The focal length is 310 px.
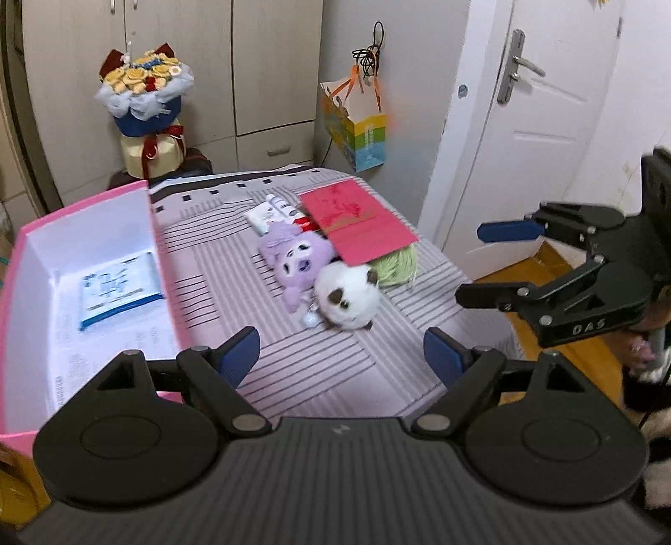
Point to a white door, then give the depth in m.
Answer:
(546, 125), 0.818 m

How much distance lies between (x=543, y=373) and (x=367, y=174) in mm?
1055

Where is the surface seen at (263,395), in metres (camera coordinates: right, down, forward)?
(-0.073, 0.125, 0.297)

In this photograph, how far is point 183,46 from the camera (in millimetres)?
719

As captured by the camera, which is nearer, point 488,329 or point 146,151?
point 488,329

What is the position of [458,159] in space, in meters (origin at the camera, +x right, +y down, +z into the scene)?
(0.339, -0.307, 0.778)

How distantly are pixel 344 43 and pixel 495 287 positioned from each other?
3.586 ft

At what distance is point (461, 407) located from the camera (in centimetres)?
6.4

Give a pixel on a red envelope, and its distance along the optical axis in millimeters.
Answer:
(357,224), 391 millimeters

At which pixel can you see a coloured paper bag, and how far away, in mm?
[361,133], 818 mm

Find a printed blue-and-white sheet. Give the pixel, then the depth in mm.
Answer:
(119, 289), 329 mm

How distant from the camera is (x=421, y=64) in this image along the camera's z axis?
661 mm

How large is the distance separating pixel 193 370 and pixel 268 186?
0.53 m

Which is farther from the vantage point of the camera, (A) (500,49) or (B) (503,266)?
(B) (503,266)

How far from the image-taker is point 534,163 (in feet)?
3.06

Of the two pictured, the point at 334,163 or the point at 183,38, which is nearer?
the point at 183,38

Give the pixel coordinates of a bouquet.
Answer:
(144, 89)

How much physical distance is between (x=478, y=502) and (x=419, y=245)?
18.62 inches

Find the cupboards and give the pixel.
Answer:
(252, 62)

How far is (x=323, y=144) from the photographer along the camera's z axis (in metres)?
1.31

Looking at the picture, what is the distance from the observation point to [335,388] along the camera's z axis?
311 mm

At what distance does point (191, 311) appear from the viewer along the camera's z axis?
356mm

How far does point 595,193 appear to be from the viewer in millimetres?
1076
